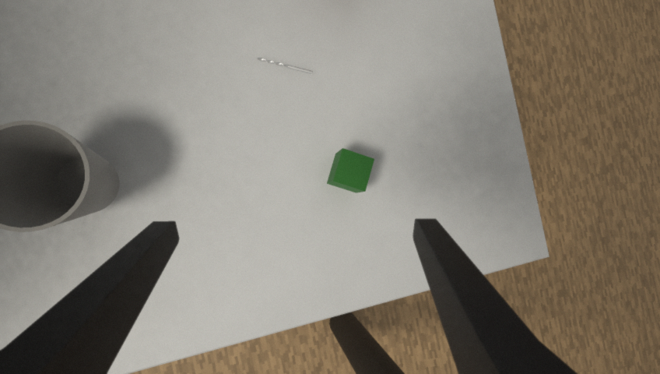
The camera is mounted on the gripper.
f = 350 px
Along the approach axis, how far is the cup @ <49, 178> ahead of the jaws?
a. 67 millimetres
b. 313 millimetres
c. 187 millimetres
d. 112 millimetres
c
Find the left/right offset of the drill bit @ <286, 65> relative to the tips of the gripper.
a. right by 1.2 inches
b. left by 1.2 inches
b
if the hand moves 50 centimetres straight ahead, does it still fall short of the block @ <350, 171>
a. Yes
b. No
b
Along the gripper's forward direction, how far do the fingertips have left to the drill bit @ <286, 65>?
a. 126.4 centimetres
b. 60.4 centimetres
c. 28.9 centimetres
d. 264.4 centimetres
c
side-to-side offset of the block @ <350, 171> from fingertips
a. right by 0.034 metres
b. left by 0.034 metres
a
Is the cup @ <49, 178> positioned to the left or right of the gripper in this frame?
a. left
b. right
a
